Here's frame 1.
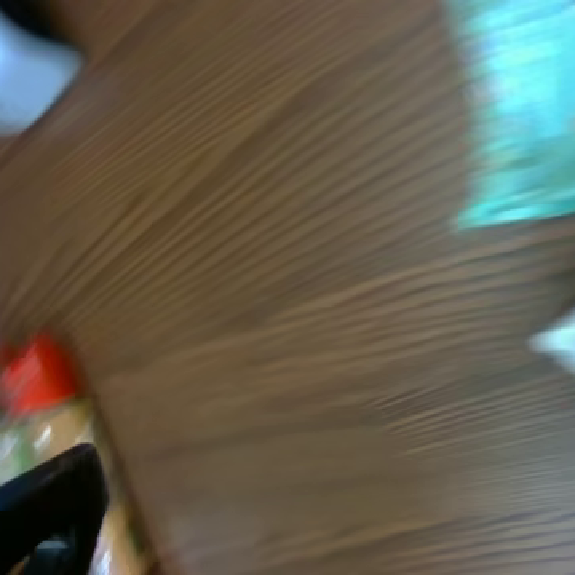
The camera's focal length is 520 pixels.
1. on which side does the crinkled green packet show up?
Right.
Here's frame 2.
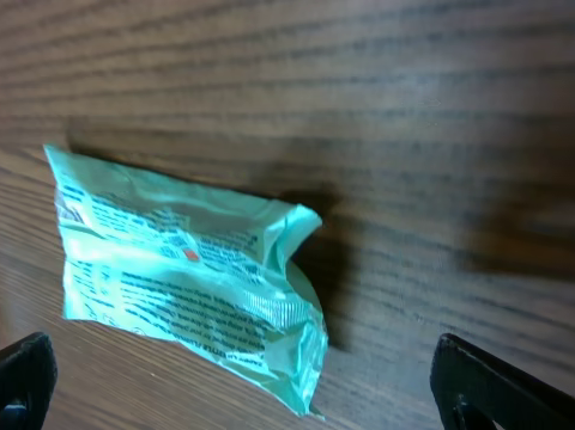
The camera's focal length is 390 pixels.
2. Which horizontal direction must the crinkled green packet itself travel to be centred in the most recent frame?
Right.
